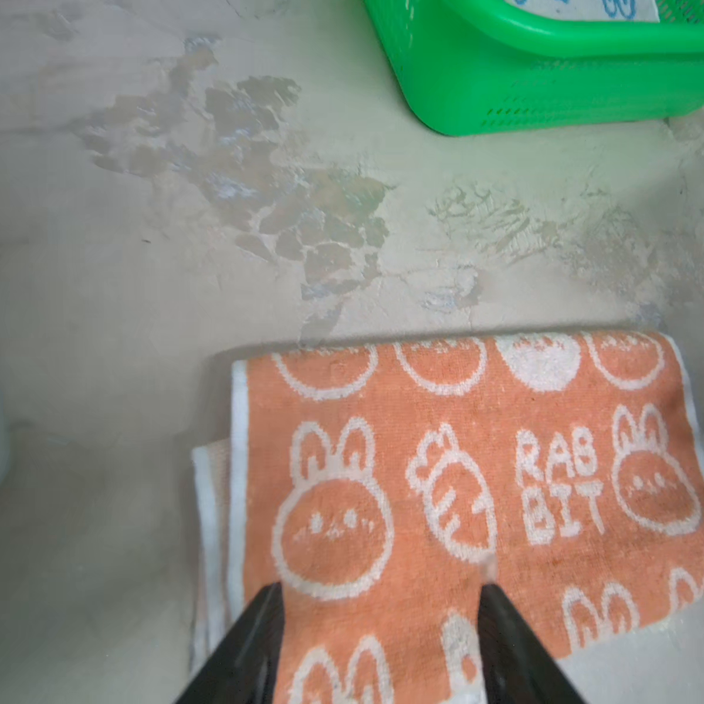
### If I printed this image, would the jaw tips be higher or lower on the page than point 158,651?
higher

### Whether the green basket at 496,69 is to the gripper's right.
yep

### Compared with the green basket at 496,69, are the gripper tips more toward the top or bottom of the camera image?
bottom

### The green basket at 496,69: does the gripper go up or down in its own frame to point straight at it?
up

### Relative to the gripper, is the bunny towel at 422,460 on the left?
nope

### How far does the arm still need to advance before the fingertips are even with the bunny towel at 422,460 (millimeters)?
85 mm

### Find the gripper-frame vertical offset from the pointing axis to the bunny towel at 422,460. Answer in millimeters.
down by 47 mm

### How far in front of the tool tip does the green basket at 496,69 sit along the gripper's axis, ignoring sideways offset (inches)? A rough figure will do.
8 in

